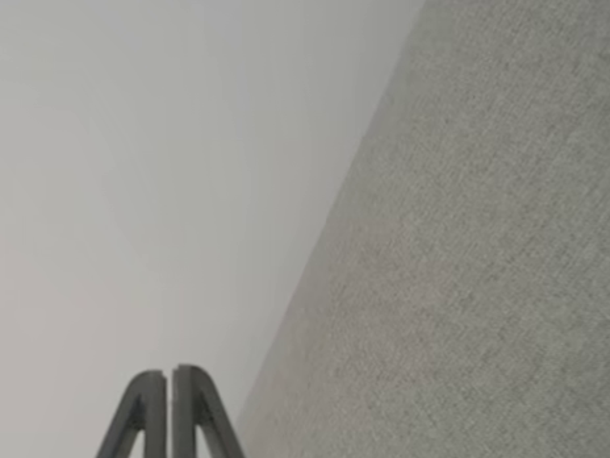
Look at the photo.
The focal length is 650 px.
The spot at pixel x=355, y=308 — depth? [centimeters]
Depth: 33.2 cm.
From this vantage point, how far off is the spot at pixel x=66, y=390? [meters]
Maybe 0.639 m.
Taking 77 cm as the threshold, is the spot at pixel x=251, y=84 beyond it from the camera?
Nope
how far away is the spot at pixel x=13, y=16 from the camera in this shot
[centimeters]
Roughly 52.5 cm.
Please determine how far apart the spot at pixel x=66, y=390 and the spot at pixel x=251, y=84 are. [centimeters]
Straight line: 35.6 cm.
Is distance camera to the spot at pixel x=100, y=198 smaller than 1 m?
Yep
